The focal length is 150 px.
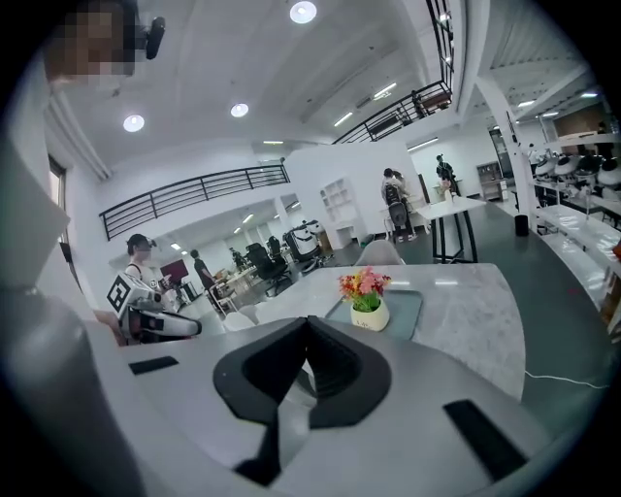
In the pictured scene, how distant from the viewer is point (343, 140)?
17.070ft

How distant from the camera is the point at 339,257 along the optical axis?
3.670 meters

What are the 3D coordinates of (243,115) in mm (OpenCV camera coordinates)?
(-2159, -4184, 3561)

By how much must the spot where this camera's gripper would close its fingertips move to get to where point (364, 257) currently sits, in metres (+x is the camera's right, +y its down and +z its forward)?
(0.473, 0.052, 1.105)

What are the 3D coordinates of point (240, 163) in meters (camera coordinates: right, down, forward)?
(-2.298, -2.700, 4.193)

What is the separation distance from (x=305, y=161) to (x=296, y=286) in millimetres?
4501

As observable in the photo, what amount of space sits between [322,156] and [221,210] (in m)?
3.313

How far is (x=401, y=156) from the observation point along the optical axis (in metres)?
2.672

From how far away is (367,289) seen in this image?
1.289 feet

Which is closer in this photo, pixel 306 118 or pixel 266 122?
pixel 266 122

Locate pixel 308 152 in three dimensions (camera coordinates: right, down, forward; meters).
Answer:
(-0.061, -2.922, 4.171)

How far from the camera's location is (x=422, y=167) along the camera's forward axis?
3447 mm

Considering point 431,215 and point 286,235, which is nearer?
point 431,215

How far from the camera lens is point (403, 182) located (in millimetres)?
2681

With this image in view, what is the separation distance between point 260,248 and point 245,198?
2004 mm

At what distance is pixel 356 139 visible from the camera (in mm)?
4396

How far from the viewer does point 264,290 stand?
3479mm

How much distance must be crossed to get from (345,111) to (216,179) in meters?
6.216

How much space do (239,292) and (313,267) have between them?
246.9 centimetres

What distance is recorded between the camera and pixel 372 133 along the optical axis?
4.008 metres

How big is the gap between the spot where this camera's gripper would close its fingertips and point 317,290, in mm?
790

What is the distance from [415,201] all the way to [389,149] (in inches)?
53.20

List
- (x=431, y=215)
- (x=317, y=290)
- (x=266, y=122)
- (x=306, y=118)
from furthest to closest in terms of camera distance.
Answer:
(x=306, y=118) → (x=266, y=122) → (x=431, y=215) → (x=317, y=290)

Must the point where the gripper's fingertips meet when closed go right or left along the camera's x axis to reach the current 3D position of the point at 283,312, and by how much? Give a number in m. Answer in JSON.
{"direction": "left", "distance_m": 0.138}

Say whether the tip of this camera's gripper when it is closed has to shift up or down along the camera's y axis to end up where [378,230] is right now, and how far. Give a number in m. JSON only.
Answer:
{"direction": "up", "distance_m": 0.454}

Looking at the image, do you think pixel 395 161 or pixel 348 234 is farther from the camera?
pixel 348 234

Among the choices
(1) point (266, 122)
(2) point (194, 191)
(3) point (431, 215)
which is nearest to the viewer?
(3) point (431, 215)
